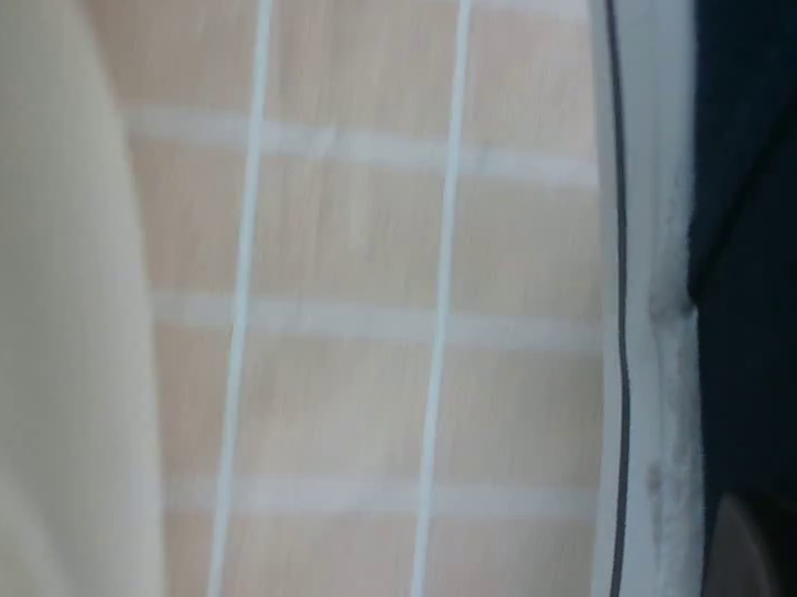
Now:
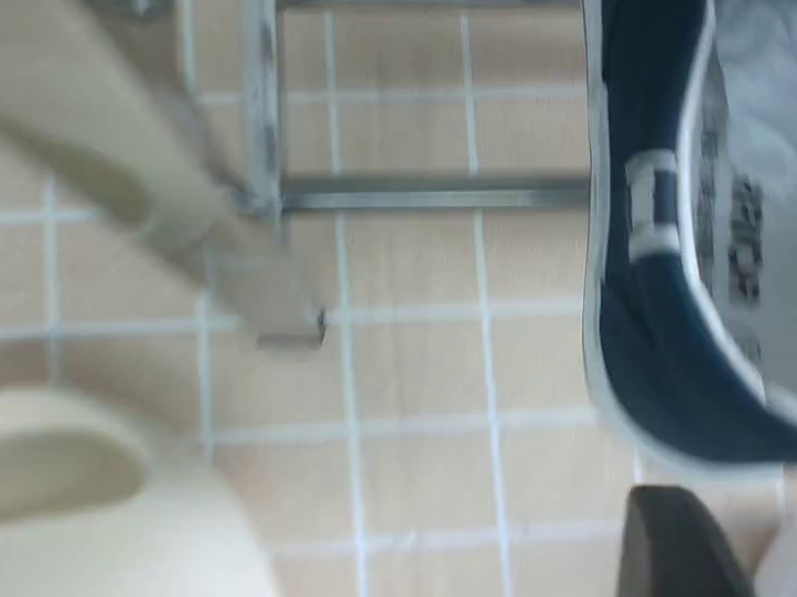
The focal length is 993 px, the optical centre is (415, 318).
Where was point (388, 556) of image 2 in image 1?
[284, 160]
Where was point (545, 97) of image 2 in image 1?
out of view
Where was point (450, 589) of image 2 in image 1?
[361, 217]
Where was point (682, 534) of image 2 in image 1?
on the gripper
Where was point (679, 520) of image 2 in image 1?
on the gripper
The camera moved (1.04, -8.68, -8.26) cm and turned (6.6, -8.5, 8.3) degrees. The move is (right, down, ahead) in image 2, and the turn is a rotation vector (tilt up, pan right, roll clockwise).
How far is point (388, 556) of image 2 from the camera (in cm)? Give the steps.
Match in image 1: (284, 160)
Lens distortion: small
With the camera's turn undone = (284, 160) rotated by (-6.6, 8.5, -8.3) degrees = (420, 286)
Shift in y = 286 - 556 = -270 px
Pixels from centre = 286 - 318 = -32 px
Depth = (focal length * move down - pixels from centre * move ahead) / shift = (993 * (-8.68) - (-32) * (-8.26)) / (-270) = (-8619.24 - 264.32) / (-270) = -8883.56 / (-270) = 32.9 cm
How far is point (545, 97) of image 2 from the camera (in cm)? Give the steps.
Match in image 1: out of view, so can't triangulate
Estimated depth: about 35.4 cm
